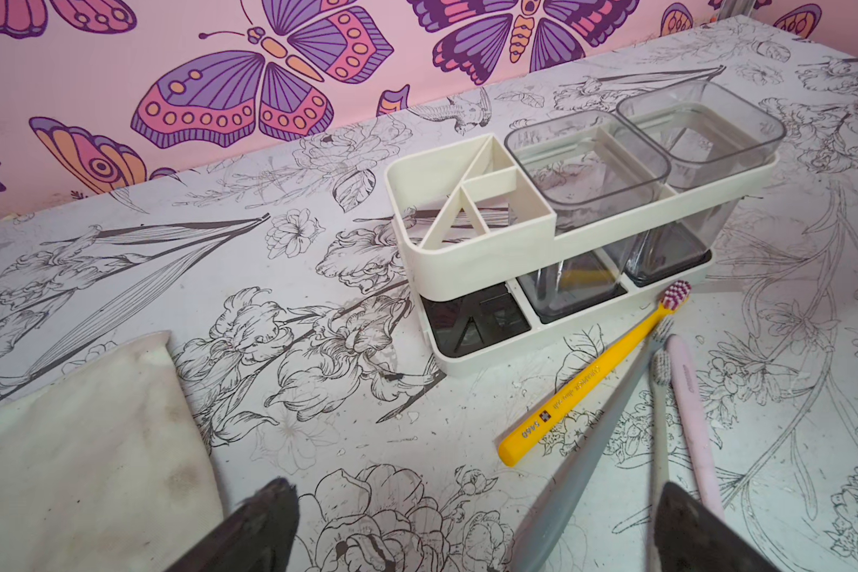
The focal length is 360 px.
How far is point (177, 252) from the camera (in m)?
0.343
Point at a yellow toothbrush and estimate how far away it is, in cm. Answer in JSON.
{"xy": [530, 431], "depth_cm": 21.9}
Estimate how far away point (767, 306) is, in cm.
27.2
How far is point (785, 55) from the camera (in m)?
0.508
